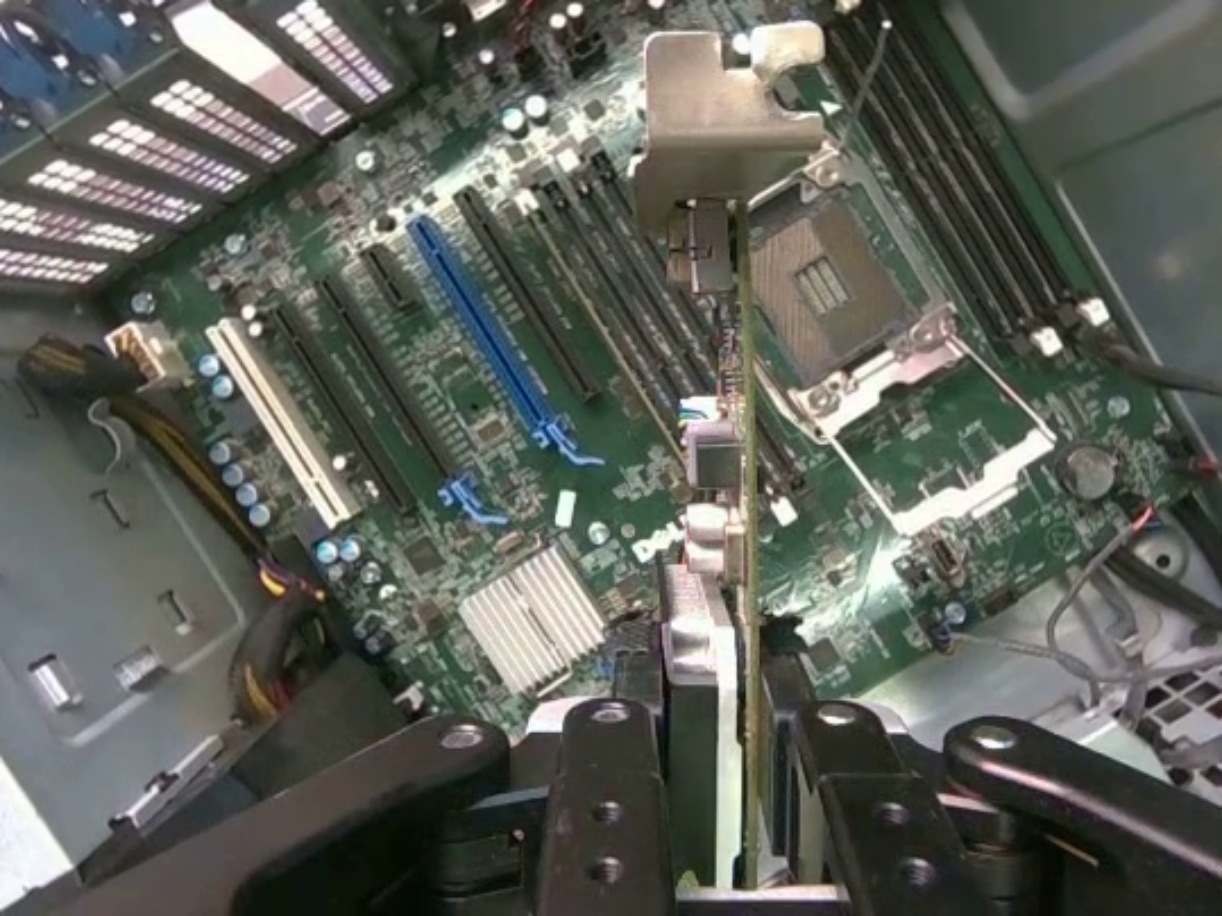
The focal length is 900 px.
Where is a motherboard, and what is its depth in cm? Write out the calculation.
Position in the image: (452, 361)
Endpoints: (442, 36), (888, 674)
Size in the image = √((888 − 442)² + (674 − 36)²) = 778 px
Real size ≈ 29.3 cm
Distance = focal length × real size ÷ size in the image = 900 × 29.3 ÷ 778 = 33.9 cm
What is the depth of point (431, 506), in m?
0.34
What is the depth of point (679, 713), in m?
0.13
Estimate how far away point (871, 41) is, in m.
0.33
